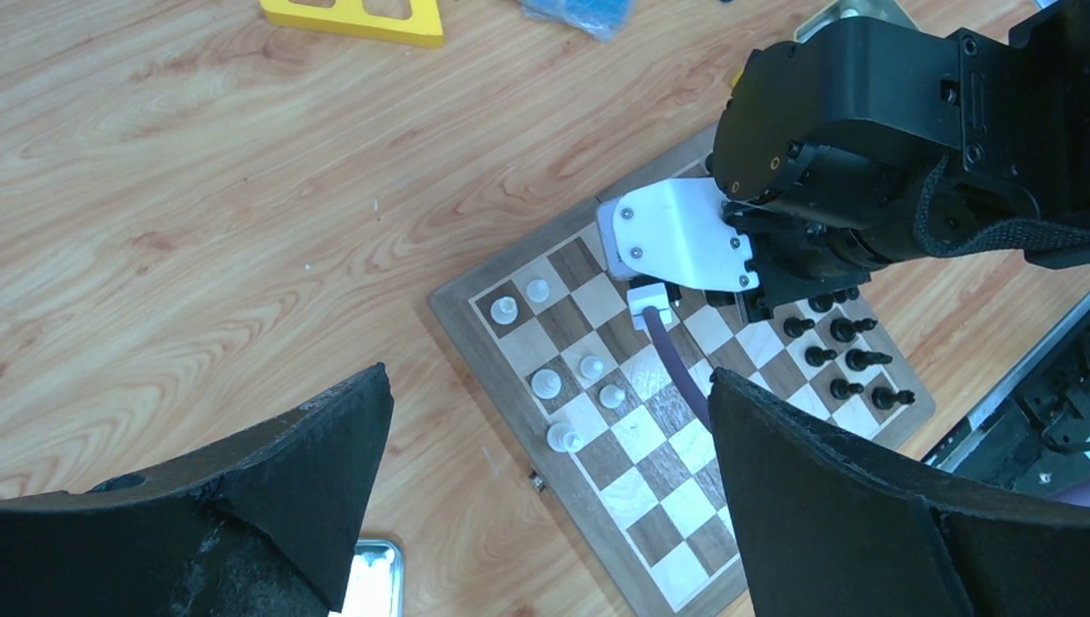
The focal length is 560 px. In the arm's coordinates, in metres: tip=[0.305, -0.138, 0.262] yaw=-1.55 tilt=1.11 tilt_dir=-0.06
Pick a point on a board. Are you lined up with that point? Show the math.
Board: pixel (638, 487)
Spot straight below the gripper: (495, 412)
Offset right in the image ~ 0.098 m
Offset up in the image ~ -0.050 m
Image right, in the arm's axes = (cos(yaw), sin(yaw)) = (cos(-1.55), sin(-1.55)) = (0.021, -1.000)
Image up, in the arm's axes = (-sin(yaw), cos(yaw)) = (1.000, 0.021)
Move = offset right * image right + offset up * image up = 0.098 * (0.021, -1.000) + (-0.050) * (1.000, 0.021) = (-0.048, -0.099) m
Goal = tip + move = (0.305, -0.138) + (-0.048, -0.099) = (0.257, -0.237) m
Length of the move = sqrt((-0.048)**2 + (-0.099)**2) = 0.110 m
Lined up (within 0.02 m)? 0.110 >= 0.02, so no
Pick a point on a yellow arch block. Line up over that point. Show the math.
Yellow arch block: pixel (418, 32)
Spot straight below the gripper: (495, 412)
Offset right in the image ~ -0.067 m
Offset up in the image ~ 0.278 m
Image right, in the arm's axes = (cos(yaw), sin(yaw)) = (cos(-1.55), sin(-1.55)) = (0.021, -1.000)
Image up, in the arm's axes = (-sin(yaw), cos(yaw)) = (1.000, 0.021)
Move = offset right * image right + offset up * image up = -0.067 * (0.021, -1.000) + 0.278 * (1.000, 0.021) = (0.277, 0.073) m
Goal = tip + move = (0.305, -0.138) + (0.277, 0.073) = (0.582, -0.065) m
Length of the move = sqrt(0.277**2 + 0.073**2) = 0.286 m
Lined up before the move (within 0.02 m)? 0.286 >= 0.02, so no
